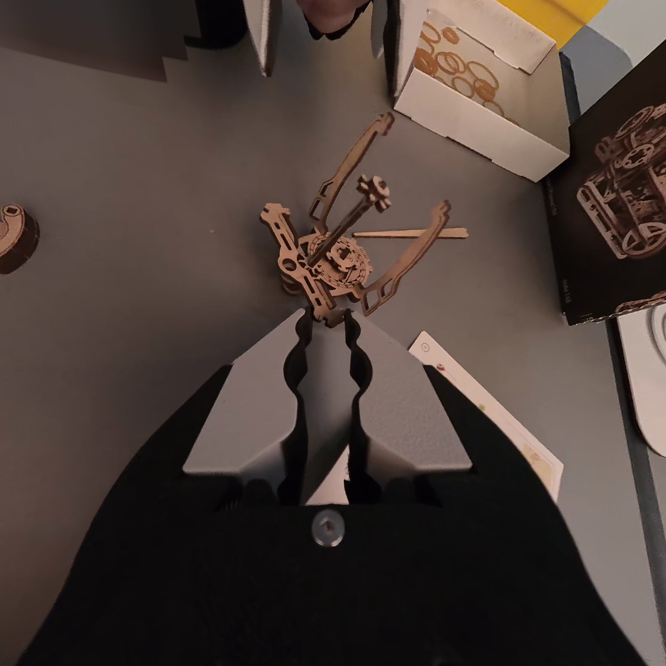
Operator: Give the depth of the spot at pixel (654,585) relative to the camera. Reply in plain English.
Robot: The distance from the camera to the spot at pixel (654,585) comes out to 196 millimetres.
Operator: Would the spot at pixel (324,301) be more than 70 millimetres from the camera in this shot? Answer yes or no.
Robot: Yes
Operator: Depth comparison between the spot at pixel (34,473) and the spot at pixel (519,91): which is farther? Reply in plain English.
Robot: Between the spot at pixel (34,473) and the spot at pixel (519,91), the object deeper in the scene is the spot at pixel (519,91).
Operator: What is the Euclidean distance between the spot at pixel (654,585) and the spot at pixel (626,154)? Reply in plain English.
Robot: The Euclidean distance from the spot at pixel (654,585) to the spot at pixel (626,154) measures 319 millimetres.
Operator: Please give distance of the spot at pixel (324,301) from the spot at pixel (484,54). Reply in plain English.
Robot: The vector from the spot at pixel (324,301) to the spot at pixel (484,54) has a length of 403 millimetres.
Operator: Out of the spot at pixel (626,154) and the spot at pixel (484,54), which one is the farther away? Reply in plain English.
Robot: Of the spot at pixel (626,154) and the spot at pixel (484,54), the more remote from the camera is the spot at pixel (484,54).
